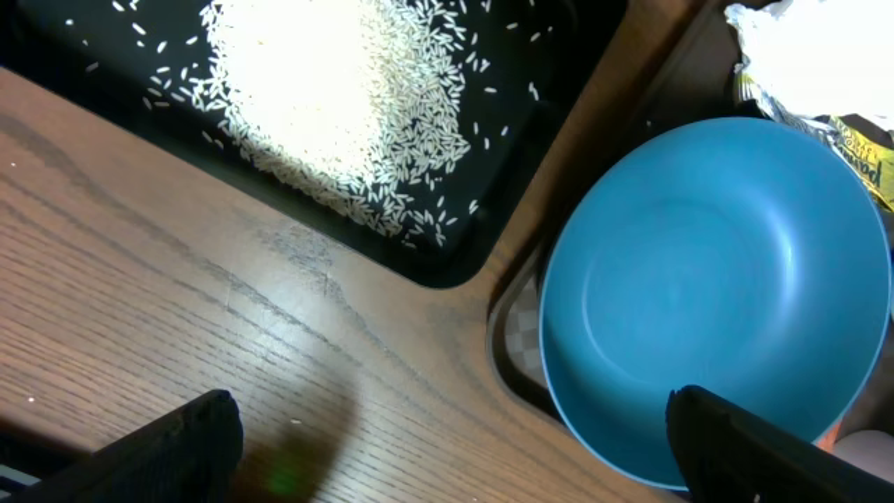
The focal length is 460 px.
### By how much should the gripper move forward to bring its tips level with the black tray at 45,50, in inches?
The forward distance from the fingertips along the gripper's axis to the black tray at 45,50 is 6.8 in.

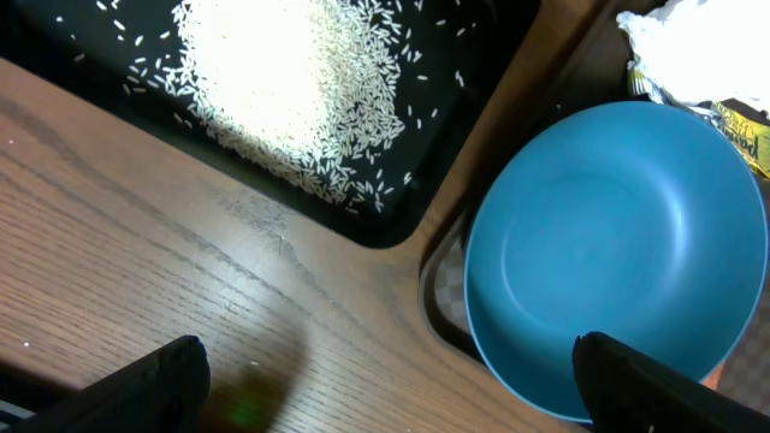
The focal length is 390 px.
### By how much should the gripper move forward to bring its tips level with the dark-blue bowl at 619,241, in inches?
The forward distance from the fingertips along the gripper's axis to the dark-blue bowl at 619,241 is 6.9 in.

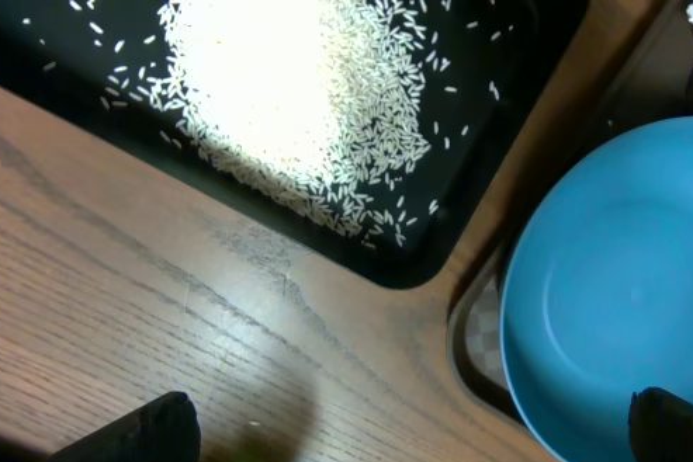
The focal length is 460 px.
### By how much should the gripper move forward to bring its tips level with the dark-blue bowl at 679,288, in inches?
The forward distance from the fingertips along the gripper's axis to the dark-blue bowl at 679,288 is 6.9 in.

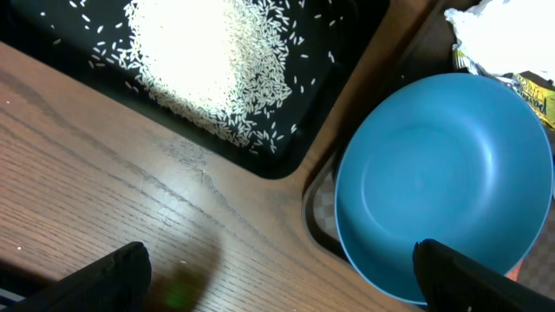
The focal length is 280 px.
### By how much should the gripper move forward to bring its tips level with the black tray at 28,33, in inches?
The forward distance from the fingertips along the gripper's axis to the black tray at 28,33 is 6.7 in.

